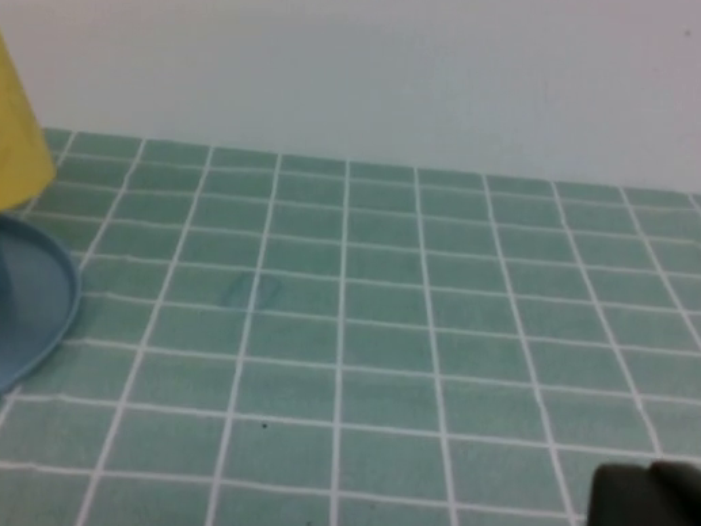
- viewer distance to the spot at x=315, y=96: 54.6 cm.
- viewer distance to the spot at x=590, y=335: 43.0 cm.
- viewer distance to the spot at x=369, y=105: 54.8 cm.
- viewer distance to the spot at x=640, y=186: 57.6 cm.
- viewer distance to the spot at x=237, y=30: 52.2 cm.
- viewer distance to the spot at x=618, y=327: 44.0 cm.
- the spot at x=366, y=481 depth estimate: 32.9 cm.
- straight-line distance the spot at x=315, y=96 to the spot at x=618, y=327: 24.3 cm.
